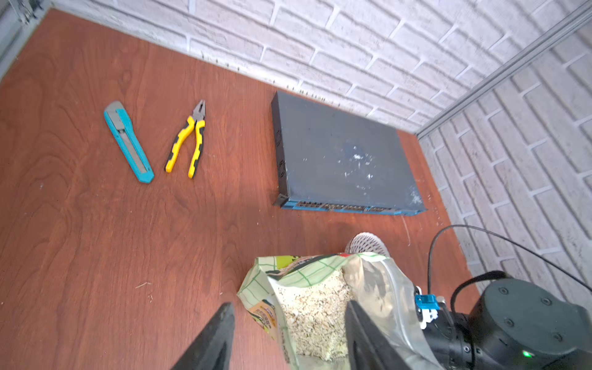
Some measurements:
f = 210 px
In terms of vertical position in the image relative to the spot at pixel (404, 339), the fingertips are further up.
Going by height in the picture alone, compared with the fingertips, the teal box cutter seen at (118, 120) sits higher.
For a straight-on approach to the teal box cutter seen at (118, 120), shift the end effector 30.3 centimeters left and 2.8 centimeters up.
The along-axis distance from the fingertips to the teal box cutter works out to 31.5 centimeters.
